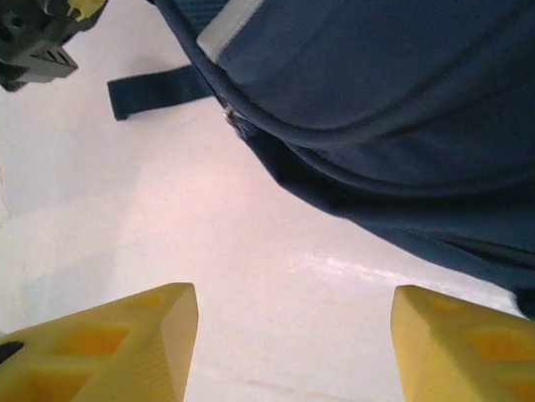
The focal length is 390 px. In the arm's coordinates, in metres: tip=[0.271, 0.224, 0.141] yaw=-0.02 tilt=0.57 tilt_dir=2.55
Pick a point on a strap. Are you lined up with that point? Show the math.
Strap: at (140, 93)
Where the gripper would land: (407, 193)
Offset right in the picture ≈ -0.192 m
Offset up in the picture ≈ 0.051 m
Picture right, in the arm's axes = (cos(yaw), sin(yaw)) = (cos(-0.02), sin(-0.02)) = (1.000, -0.020)
Picture up, in the arm's axes = (-sin(yaw), cos(yaw)) = (0.020, 1.000)
Move = offset right * picture right + offset up * picture up = -0.192 * (1.000, -0.020) + 0.051 * (0.020, 1.000) = (-0.191, 0.055) m
New position = tip + move = (0.271, 0.224) + (-0.191, 0.055) = (0.080, 0.279) m
Length of the move = sqrt((-0.191)^2 + 0.055^2) = 0.199 m
Lined up (within 0.02 m)? 0.199 >= 0.02, so no
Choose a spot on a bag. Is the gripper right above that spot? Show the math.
Bag: at (314, 50)
Where the gripper would land: (407, 193)
Offset right in the picture ≈ -0.010 m
Offset up in the picture ≈ 0.063 m
Picture right, in the arm's axes = (cos(yaw), sin(yaw)) = (cos(-0.02), sin(-0.02)) = (1.000, -0.020)
Picture up, in the arm's axes = (-sin(yaw), cos(yaw)) = (0.020, 1.000)
Move = offset right * picture right + offset up * picture up = -0.010 * (1.000, -0.020) + 0.063 * (0.020, 1.000) = (-0.009, 0.063) m
New position = tip + move = (0.271, 0.224) + (-0.009, 0.063) = (0.262, 0.287) m
Length of the move = sqrt((-0.009)^2 + 0.063^2) = 0.064 m
Lined up (within 0.02 m)? 0.064 >= 0.02, so no
